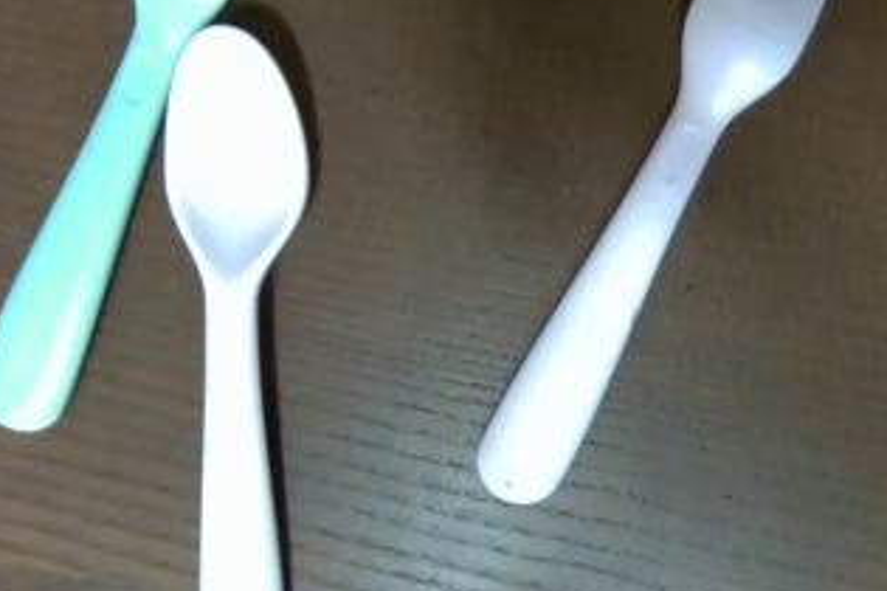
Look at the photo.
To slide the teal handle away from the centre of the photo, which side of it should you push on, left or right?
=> Right.
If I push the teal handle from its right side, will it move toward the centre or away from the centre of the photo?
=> Away from the centre.
